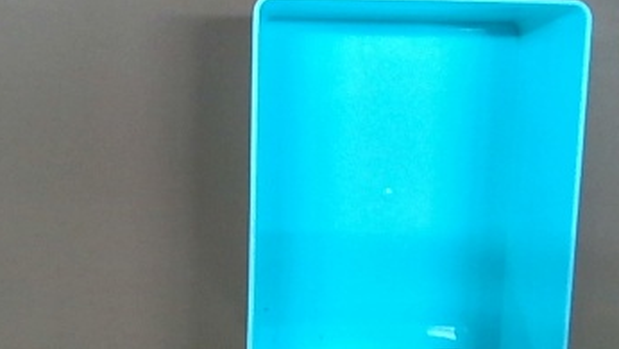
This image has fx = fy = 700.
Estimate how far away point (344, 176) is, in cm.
59.9
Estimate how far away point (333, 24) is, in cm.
58.4
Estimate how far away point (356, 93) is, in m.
0.592
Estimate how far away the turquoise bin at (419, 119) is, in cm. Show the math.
True size ≈ 25.6 cm
Opposite edges: (251, 208), (577, 215)
Apparent size = √((577 - 251)² + (215 - 208)²) = 326 px
Depth = focal length × true size / apparent size = 700 × 25.6 / 326 = 55.0 cm
